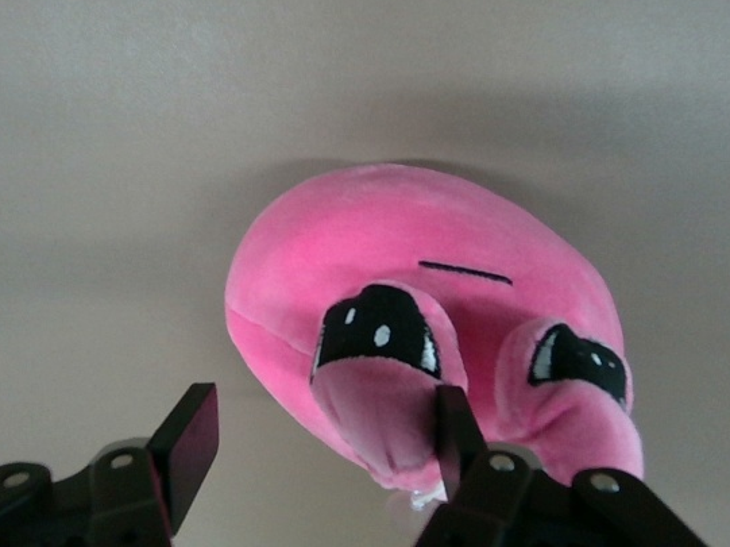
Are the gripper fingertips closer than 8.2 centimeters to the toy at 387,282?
yes
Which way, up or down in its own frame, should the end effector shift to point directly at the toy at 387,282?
up
